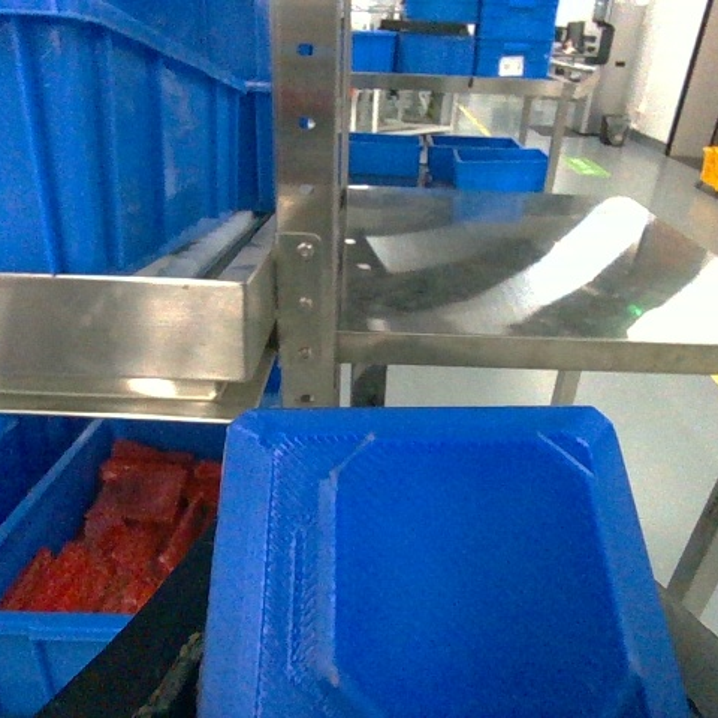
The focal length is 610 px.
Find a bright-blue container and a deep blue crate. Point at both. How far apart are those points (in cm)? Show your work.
Bright-blue container: at (48, 135), depth ≈ 35.8 cm
Deep blue crate: at (421, 561), depth ≈ 6.2 cm
Gap in the image plane ≈ 24.9 cm
Depth gap = 35.8 − 6.2 = 29.6 cm
Straight-line distance = √(gap in the image plane² + depth gap²) = √(24.9² + 29.6²) = 38.7 cm
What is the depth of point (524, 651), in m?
0.059
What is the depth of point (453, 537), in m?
0.063
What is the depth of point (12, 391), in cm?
41.6
